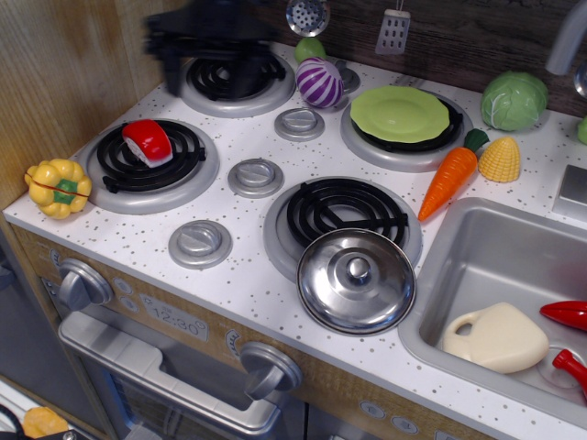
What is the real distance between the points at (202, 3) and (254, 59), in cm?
5.5
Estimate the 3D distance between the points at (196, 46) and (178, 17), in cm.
2.5
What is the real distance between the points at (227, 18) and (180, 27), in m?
0.036
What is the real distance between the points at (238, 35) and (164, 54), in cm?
5.5
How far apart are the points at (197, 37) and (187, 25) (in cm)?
1.2
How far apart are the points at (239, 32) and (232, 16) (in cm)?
1.6
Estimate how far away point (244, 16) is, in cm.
39.1
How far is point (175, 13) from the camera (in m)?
0.405
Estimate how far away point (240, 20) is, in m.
0.393
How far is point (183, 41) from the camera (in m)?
0.418
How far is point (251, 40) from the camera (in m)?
0.414
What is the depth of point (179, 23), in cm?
40.1
